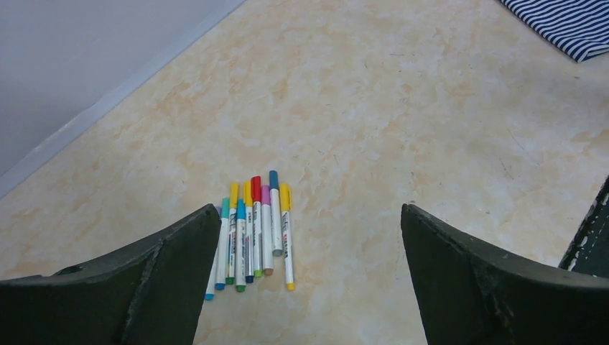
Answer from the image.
Query: What depth would a depth sensor at the camera report for the pens at column 255, row 233? Use a full sentence.
Result: The range from the camera to the pens at column 255, row 233 is 40.6 centimetres.
Query: What depth would a depth sensor at the camera report for the point at column 126, row 32? Use a full sentence.
Result: The range from the camera to the point at column 126, row 32 is 56.3 centimetres.
Query: What depth would a depth sensor at the camera report for the point at column 398, row 267? Use a full sentence.
Result: The range from the camera to the point at column 398, row 267 is 36.4 centimetres.
Query: What depth would a depth sensor at the camera report for the point at column 385, row 198? Use a full sentence.
Result: The range from the camera to the point at column 385, row 198 is 40.9 centimetres.
Query: What depth would a depth sensor at the camera report for the point at column 47, row 110? Use a full sentence.
Result: The range from the camera to the point at column 47, row 110 is 53.4 centimetres.
Query: What depth would a depth sensor at the camera report for the point at column 548, row 169? Use a full sentence.
Result: The range from the camera to the point at column 548, row 169 is 39.0 centimetres.
Query: Judge whether the point at column 63, row 182 lies more than 30 centimetres away from the camera. True or false?
Result: True
Query: Find the distance between the point at column 235, row 151 and the camera. Use a full sentence.
Result: The point at column 235, row 151 has a depth from the camera of 48.6 centimetres.
